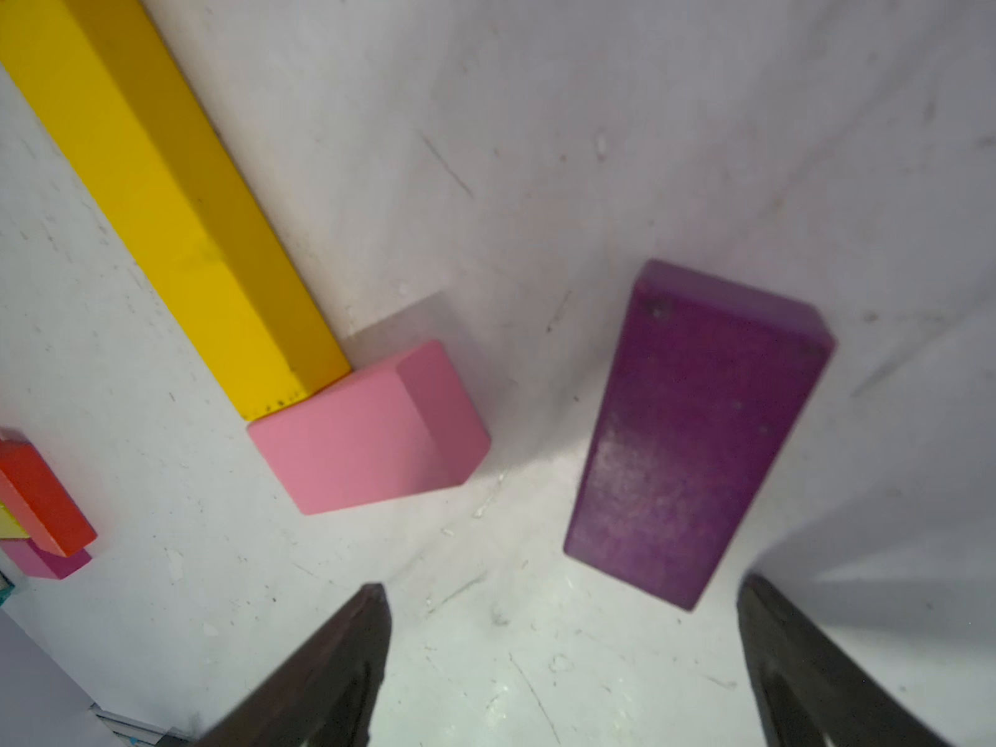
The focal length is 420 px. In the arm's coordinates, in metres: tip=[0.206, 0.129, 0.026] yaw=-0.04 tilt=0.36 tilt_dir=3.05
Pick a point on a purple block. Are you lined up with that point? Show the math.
Purple block: at (695, 432)
Spot straight below the gripper: (584, 549)
Error right in the image ≈ 0.022 m
Error up in the image ≈ 0.048 m
Image right, in the arm's axes = (cos(yaw), sin(yaw)) = (cos(-0.04), sin(-0.04)) = (0.999, -0.040)
Image up, in the arm's axes = (-sin(yaw), cos(yaw)) = (0.040, 0.999)
Move = error right × image right + error up × image up = 0.022 × (0.999, -0.040) + 0.048 × (0.040, 0.999) = (0.024, 0.047) m
Target = tip + move = (0.206, 0.129) + (0.024, 0.047) = (0.230, 0.176) m
Distance to move = √(0.024² + 0.047²) = 0.053 m
Lined up (within 0.02 m)? 0.053 ≥ 0.02, so no
